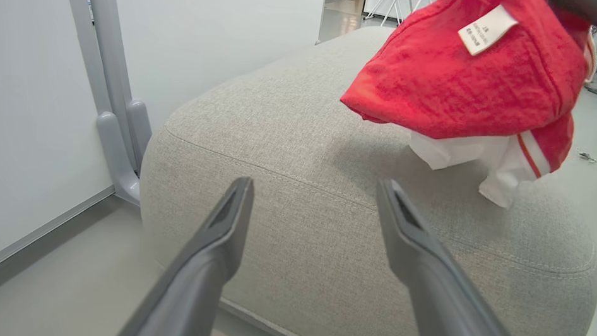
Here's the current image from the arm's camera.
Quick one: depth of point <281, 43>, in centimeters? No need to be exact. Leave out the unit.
109
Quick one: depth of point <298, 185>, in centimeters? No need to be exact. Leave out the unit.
35
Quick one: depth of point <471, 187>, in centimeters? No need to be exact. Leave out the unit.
33
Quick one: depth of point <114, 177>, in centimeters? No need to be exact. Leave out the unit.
64
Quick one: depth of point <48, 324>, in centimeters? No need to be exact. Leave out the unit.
44
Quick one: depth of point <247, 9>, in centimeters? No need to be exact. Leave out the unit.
86
